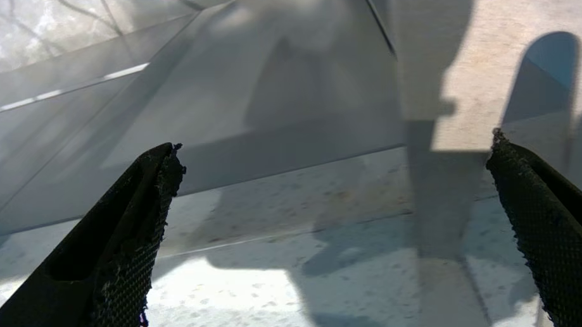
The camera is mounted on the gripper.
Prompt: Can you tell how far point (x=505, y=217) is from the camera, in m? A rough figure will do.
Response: I'd estimate 0.13 metres.

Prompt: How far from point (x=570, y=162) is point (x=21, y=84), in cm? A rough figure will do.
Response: 84 centimetres

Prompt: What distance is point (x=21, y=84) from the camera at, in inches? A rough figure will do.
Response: Roughly 29 inches from the viewpoint.

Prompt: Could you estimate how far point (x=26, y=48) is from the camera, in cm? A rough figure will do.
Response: I'd estimate 92 centimetres.

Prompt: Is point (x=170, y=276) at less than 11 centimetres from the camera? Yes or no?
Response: no

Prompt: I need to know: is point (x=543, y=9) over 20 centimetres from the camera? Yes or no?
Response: no

